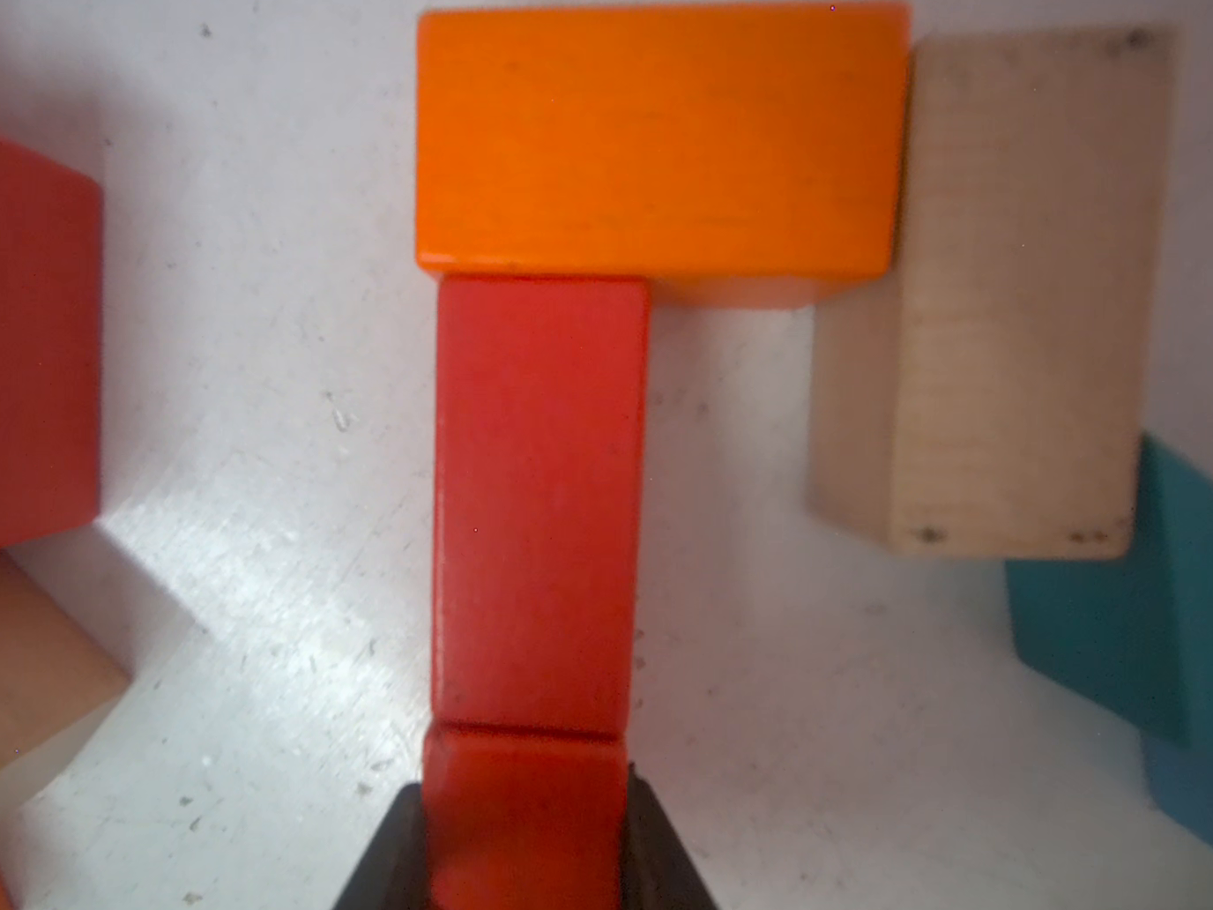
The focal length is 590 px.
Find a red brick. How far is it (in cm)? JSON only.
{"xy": [528, 863], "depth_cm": 8.1}
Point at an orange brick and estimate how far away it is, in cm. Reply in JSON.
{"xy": [654, 132], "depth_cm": 7.3}
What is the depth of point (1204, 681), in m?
0.076
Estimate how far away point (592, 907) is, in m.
0.081
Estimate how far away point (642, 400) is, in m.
0.079
